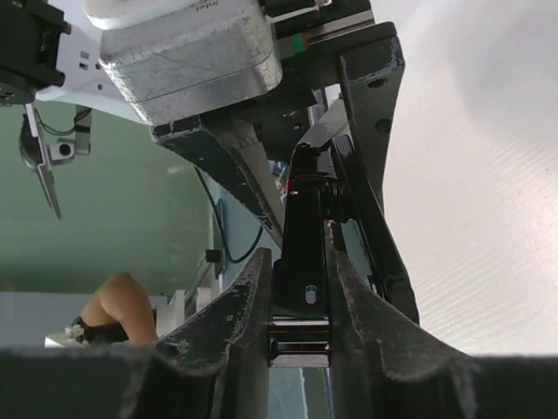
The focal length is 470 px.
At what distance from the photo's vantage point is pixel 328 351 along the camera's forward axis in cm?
11.6

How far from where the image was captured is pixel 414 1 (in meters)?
0.423

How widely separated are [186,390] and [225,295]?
0.211 feet

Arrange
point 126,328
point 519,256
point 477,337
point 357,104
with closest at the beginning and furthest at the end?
point 357,104 → point 519,256 → point 477,337 → point 126,328

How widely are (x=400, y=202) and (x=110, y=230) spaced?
1956 mm

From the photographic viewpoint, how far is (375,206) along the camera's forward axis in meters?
0.184

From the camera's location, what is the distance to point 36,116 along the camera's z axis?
0.876 m

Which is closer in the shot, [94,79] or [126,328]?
[94,79]

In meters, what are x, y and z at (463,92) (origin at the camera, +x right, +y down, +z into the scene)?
(0.144, -0.091, 0.352)

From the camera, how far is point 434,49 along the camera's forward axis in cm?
38.9

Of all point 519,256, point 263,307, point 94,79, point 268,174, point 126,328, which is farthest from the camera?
point 126,328

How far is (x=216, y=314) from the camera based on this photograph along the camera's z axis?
0.093 m

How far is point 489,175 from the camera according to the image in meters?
0.320

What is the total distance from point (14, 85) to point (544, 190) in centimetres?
38.7

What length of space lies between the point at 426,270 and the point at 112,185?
6.350 ft

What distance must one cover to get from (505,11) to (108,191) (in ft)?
6.597

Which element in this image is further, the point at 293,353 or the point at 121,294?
the point at 121,294

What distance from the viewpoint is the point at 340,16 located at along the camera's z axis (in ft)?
0.544

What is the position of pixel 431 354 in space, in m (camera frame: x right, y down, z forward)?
(0.024, 0.022, 0.071)

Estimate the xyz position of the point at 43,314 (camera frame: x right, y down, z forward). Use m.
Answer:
(-0.962, 0.432, 1.957)

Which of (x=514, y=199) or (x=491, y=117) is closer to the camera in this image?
(x=514, y=199)

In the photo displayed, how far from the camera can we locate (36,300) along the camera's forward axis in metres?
1.998

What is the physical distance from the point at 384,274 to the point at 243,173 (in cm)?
7.8
